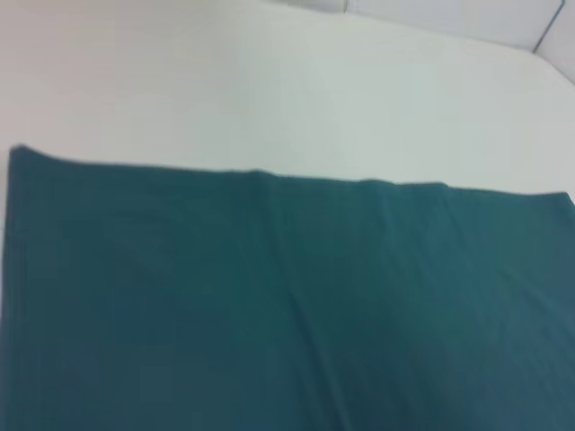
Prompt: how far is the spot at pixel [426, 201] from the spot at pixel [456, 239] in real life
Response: around 4.9 centimetres

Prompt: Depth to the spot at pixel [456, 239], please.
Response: around 47.3 centimetres

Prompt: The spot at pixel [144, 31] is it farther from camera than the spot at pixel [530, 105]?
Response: no

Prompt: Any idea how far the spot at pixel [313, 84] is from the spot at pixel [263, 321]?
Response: around 35.2 centimetres

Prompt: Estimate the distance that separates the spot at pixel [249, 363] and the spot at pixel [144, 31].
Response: around 41.7 centimetres

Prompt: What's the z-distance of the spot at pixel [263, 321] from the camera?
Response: around 34.5 centimetres

